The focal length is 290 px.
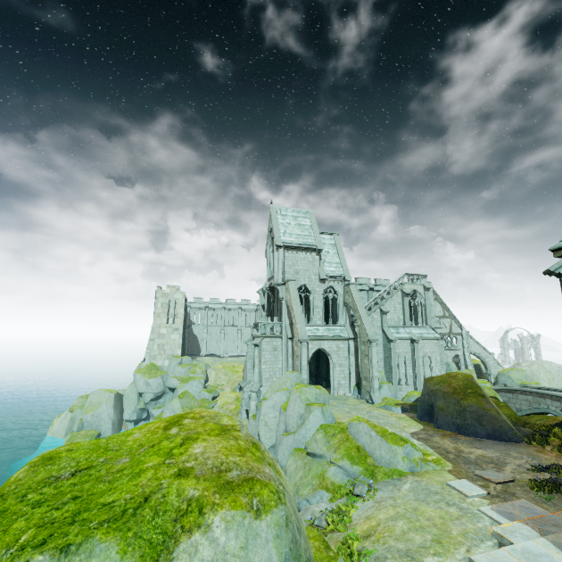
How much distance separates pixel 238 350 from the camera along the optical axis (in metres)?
62.5

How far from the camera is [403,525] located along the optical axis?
9.27m

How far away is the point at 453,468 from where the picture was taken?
13319mm

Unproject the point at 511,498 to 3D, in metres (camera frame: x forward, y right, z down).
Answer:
(10.68, 8.66, 8.23)

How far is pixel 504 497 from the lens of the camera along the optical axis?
1073 cm

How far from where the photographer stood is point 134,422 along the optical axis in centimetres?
4214

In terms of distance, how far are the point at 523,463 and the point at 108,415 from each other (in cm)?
4407

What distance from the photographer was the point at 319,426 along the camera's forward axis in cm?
1707

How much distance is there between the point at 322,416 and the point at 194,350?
4775 cm

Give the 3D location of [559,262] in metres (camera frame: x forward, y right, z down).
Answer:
(8.63, 8.42, -0.50)

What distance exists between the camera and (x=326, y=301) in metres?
38.5

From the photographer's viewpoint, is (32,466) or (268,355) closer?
(32,466)

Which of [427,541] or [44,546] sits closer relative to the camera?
[44,546]

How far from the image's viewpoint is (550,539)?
823 cm

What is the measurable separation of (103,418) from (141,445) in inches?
1815

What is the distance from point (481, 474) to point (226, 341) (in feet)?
180

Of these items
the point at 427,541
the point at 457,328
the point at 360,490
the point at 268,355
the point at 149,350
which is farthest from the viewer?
the point at 149,350

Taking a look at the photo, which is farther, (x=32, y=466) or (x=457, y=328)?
(x=457, y=328)

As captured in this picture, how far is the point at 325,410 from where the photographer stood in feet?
60.6

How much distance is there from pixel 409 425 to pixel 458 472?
7.19 meters

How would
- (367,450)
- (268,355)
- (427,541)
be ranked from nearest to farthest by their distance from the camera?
(427,541)
(367,450)
(268,355)

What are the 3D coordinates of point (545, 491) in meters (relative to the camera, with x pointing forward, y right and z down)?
(11.00, 10.23, 8.20)

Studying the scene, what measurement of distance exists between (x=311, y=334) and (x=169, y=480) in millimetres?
28140
